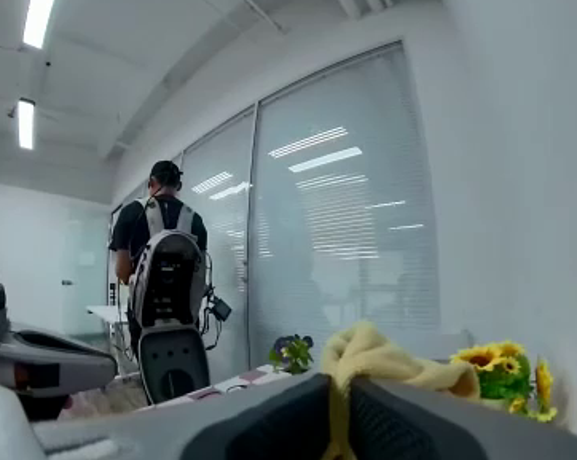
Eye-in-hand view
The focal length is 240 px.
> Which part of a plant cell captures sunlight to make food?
The chloroplast
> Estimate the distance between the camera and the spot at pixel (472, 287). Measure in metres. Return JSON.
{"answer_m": 0.670}
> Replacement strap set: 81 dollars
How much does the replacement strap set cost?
The replacement strap set costs 81 dollars.
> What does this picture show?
A person wearing a large backpack-like device stands with their back to the camera beside a glass wall, with a yellow cloth and some flowers in the foreground.
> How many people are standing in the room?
One person
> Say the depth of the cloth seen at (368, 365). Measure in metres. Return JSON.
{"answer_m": 0.096}
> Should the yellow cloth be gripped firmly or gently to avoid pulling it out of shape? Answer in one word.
Gently
